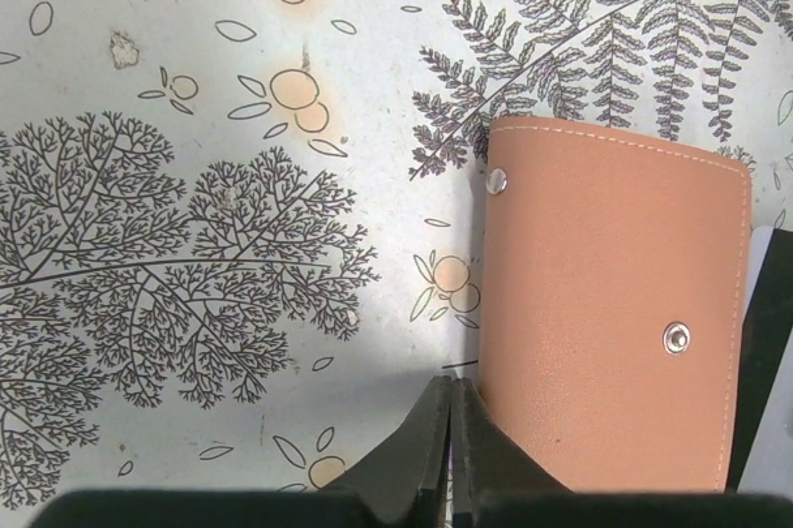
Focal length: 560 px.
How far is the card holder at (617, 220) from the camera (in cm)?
15.6
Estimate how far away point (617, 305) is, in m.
0.144
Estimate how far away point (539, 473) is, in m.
0.085
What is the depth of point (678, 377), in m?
0.150
